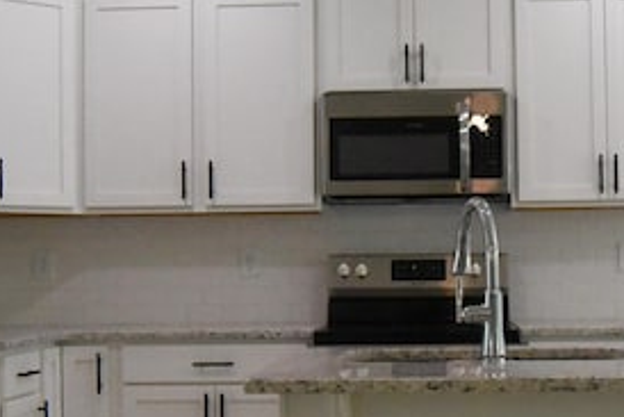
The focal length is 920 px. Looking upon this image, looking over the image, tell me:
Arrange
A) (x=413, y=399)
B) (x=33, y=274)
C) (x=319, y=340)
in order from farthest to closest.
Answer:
(x=33, y=274) > (x=319, y=340) > (x=413, y=399)

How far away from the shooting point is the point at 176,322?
4088 mm

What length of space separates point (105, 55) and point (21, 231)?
0.91m

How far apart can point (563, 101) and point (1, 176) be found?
2.24m

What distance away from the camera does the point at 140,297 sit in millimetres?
4148

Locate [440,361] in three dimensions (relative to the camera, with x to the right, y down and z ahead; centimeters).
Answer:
(31, 37, 219)

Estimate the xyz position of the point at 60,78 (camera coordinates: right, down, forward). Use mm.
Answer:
(-1016, -523, 3886)

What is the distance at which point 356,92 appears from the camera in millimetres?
3707

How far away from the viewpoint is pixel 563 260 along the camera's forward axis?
3943mm

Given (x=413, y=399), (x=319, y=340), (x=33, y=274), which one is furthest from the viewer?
(x=33, y=274)

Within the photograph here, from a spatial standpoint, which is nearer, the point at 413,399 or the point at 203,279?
the point at 413,399

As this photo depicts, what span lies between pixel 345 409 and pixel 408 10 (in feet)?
7.16

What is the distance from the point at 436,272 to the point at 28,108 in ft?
5.83

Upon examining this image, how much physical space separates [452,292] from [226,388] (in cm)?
102

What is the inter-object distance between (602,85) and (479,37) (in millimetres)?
531

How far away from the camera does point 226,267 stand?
4114 millimetres

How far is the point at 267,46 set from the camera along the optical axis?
383cm

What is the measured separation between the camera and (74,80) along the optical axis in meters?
3.92

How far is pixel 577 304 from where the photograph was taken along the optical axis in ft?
12.8

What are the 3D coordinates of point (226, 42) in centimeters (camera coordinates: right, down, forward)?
(-34, -68, 385)

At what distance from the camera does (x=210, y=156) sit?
382 cm

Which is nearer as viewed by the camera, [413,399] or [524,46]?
[413,399]
